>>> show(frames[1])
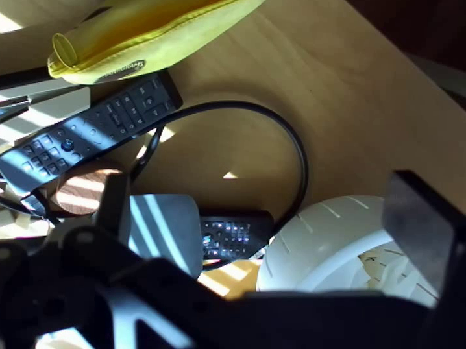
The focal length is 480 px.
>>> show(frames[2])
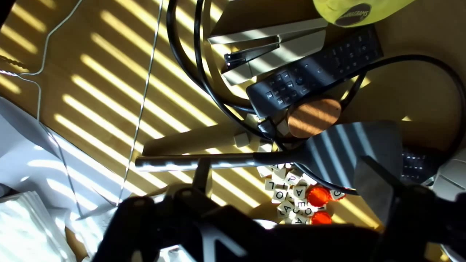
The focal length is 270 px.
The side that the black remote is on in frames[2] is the right.
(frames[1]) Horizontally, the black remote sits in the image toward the left.
